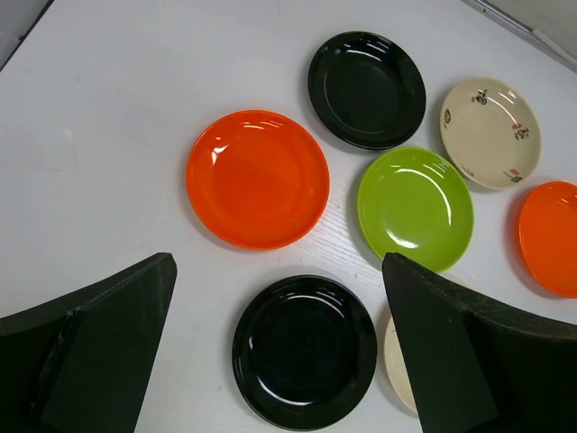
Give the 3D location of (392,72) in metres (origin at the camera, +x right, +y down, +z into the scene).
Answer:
(0.126, -0.185, 0.435)

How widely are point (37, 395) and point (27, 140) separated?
0.355m

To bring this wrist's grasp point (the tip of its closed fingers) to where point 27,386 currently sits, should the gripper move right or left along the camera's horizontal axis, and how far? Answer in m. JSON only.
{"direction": "left", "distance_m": 0.046}

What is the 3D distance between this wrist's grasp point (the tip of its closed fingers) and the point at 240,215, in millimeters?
225

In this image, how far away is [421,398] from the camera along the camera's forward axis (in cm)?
10.9

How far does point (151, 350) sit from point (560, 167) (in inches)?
22.29

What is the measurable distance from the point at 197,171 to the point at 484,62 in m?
0.418

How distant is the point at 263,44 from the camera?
16.14 inches

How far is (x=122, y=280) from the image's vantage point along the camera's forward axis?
0.359ft

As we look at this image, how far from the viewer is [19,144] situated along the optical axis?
336 millimetres

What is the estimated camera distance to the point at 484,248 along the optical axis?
17.10 inches

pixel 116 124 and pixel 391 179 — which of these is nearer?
pixel 116 124

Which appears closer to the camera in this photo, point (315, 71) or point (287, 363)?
point (287, 363)

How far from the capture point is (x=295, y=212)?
38.1cm

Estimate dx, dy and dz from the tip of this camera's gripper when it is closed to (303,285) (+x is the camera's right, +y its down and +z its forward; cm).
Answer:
(1.8, 4.9, 21.0)

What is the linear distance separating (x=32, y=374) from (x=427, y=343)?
0.098 m

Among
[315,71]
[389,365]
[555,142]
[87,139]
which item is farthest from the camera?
[555,142]

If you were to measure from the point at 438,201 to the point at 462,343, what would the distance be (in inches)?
14.74

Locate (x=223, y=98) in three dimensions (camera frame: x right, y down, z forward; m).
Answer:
(-0.075, -0.136, 0.388)

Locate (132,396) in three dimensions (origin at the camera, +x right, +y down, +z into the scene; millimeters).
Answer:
(-50, 55, 110)

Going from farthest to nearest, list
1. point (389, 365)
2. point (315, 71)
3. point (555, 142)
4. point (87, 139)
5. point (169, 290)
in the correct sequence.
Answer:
point (555, 142), point (315, 71), point (389, 365), point (87, 139), point (169, 290)

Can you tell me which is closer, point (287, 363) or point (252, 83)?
point (287, 363)

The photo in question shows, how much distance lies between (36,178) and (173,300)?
0.176 meters

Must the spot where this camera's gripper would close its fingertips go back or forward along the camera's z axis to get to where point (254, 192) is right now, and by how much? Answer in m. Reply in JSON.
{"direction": "forward", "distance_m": 0.226}

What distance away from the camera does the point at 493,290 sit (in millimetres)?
428

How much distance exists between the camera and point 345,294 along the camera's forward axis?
1.205 ft

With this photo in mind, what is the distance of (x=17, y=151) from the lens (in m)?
0.334
